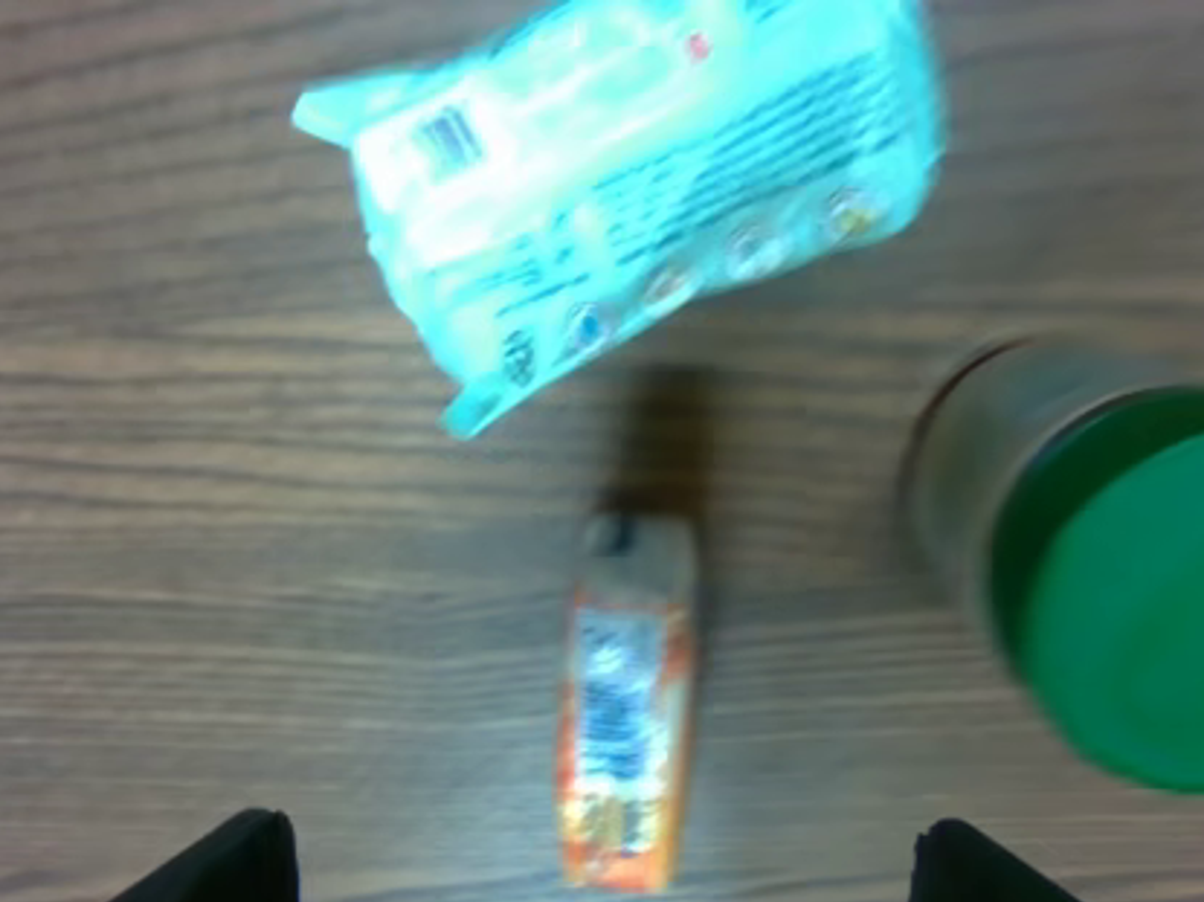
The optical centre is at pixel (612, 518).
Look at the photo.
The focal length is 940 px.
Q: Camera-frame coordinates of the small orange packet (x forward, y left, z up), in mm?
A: (187, -4, -29)
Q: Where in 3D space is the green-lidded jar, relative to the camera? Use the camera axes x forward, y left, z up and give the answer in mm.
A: (143, -87, -4)
